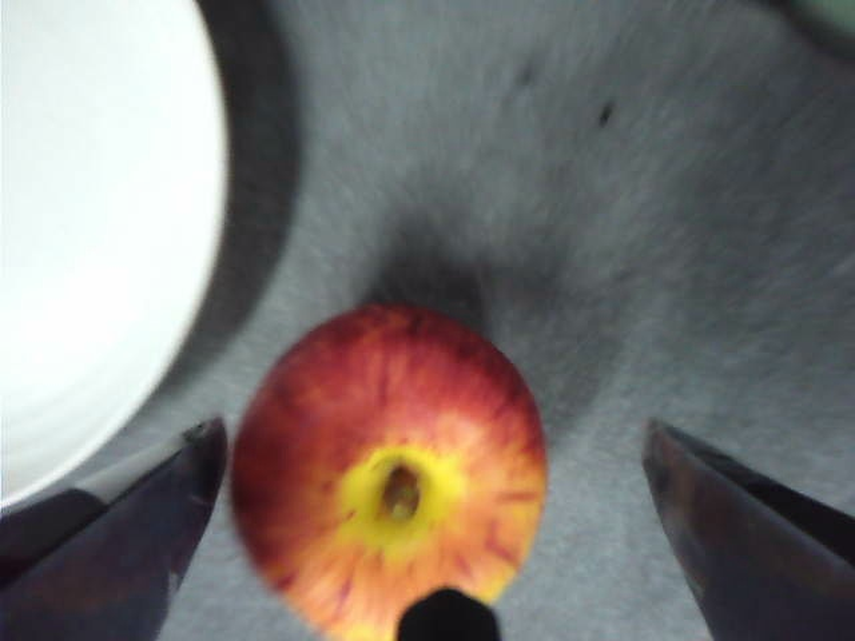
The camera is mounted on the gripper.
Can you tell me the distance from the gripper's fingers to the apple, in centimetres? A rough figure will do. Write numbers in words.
two centimetres
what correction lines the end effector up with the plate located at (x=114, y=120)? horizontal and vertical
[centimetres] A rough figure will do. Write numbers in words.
left nine centimetres, up six centimetres
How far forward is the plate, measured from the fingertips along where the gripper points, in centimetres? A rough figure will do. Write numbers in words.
six centimetres
